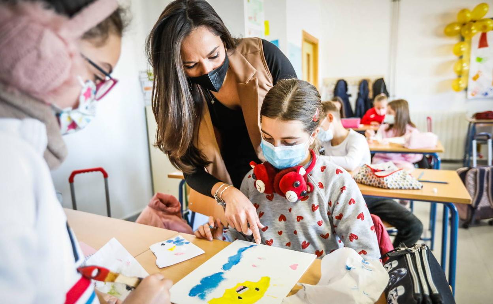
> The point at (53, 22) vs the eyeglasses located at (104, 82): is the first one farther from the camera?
no
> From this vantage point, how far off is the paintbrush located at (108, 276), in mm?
approximately 631 mm
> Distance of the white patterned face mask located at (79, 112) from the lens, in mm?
approximately 549 mm
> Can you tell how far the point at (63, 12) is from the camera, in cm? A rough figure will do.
approximately 50 cm
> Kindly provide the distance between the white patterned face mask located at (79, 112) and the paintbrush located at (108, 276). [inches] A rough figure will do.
approximately 11 in
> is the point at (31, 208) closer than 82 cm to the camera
yes
